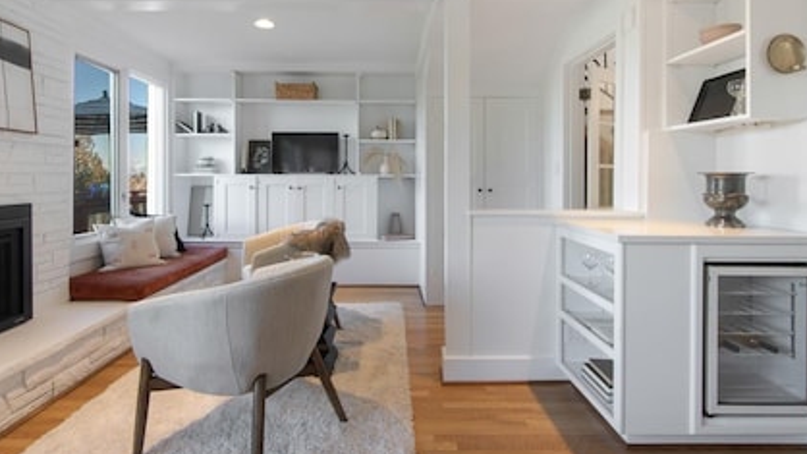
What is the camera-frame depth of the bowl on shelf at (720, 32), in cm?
209.3
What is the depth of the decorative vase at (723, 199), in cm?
211.3
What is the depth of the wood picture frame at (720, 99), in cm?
232.8
